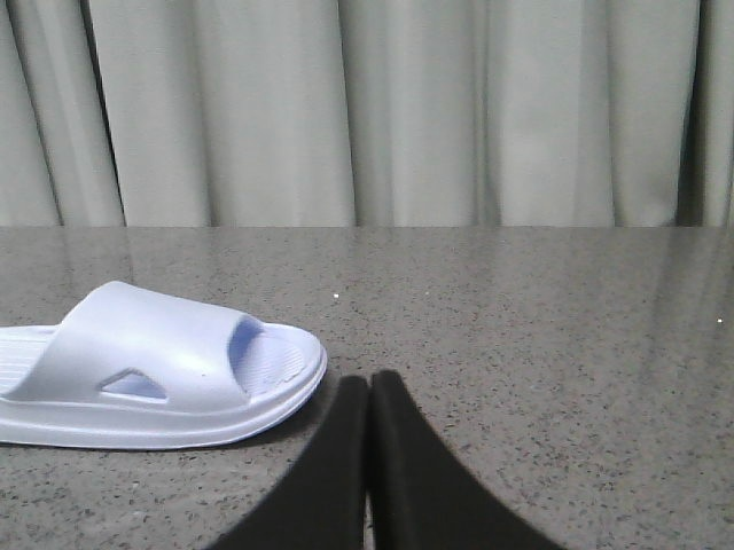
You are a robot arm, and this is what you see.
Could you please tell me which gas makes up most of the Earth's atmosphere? Nitrogen
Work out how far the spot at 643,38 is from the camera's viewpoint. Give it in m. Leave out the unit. 0.585
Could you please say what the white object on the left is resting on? A speckled grey-brown surface
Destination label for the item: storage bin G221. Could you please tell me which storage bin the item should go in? The item should go in storage bin G221.
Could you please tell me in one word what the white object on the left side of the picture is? Slipper
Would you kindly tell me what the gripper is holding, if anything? It is holding nothing
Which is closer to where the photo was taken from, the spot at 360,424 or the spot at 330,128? spot at 360,424
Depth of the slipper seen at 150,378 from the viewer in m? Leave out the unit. 0.263
